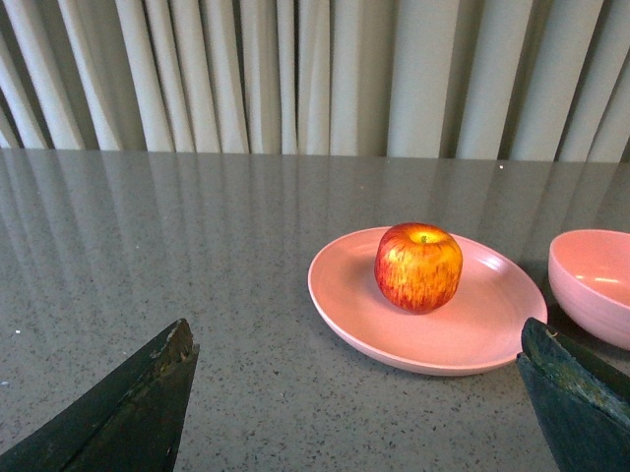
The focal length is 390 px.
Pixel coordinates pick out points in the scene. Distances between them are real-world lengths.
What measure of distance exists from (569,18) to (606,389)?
2.388 feet

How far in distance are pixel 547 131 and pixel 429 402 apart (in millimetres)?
629

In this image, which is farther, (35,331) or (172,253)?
(172,253)

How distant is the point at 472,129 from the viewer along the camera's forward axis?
2.326 feet

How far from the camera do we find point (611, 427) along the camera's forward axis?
2.80 inches

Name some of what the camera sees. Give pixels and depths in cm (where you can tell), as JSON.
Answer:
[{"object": "plate", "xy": [463, 338], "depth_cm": 30.9}, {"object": "apple", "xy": [416, 266], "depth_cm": 30.1}, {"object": "bowl", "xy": [595, 286]}]

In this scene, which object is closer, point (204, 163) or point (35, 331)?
point (35, 331)

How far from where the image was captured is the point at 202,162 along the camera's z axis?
68.7 centimetres

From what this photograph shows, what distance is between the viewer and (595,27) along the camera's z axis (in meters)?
0.615

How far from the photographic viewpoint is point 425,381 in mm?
277

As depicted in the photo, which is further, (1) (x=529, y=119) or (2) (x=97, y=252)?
(1) (x=529, y=119)

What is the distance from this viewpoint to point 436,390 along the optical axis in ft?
0.884

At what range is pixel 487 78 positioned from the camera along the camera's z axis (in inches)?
25.78

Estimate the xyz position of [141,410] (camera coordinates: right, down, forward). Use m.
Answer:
(-0.033, 0.032, 0.075)

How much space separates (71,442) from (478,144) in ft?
2.520

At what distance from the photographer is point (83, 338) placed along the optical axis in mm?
307

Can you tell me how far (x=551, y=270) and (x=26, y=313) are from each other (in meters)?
0.443

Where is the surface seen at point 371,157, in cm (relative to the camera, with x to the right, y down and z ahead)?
(10.5, -15.6, 72.8)
